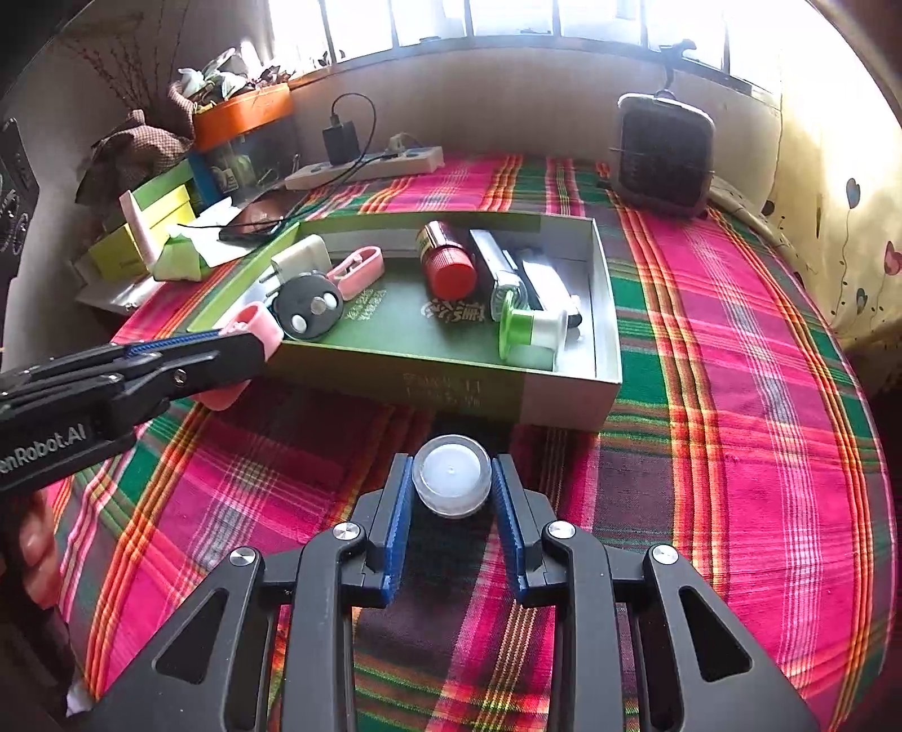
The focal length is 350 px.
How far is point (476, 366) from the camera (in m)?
0.130
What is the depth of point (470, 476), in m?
0.113
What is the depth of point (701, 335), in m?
0.175
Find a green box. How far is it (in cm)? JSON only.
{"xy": [463, 388], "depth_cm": 14.1}
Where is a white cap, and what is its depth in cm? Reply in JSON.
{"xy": [451, 482], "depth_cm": 11.4}
